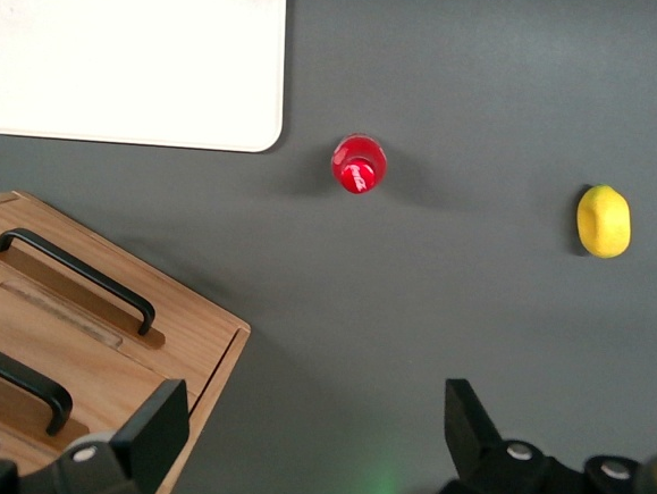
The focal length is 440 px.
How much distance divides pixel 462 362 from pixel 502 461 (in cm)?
53.0

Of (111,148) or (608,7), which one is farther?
(111,148)

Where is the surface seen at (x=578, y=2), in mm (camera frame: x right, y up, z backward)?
(264, 258, -447)

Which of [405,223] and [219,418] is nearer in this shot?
[405,223]

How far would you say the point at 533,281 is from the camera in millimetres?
547

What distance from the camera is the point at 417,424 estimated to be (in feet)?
2.047

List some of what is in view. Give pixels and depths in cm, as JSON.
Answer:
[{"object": "coke bottle", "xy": [359, 166], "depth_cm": 33.4}, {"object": "tray", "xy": [131, 50], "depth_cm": 48.5}]

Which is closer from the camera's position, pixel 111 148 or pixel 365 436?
pixel 111 148

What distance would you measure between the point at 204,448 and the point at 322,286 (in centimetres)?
31.8

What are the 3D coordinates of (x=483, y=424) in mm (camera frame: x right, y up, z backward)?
(39, -45, -110)

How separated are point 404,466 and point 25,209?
609mm

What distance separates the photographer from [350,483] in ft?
2.176

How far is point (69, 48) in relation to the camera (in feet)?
1.603

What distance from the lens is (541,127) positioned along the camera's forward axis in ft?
1.602

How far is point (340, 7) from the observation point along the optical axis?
1.511ft

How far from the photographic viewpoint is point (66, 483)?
89mm

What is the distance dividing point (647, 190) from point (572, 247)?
0.106 meters

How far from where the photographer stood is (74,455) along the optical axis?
9.8 centimetres
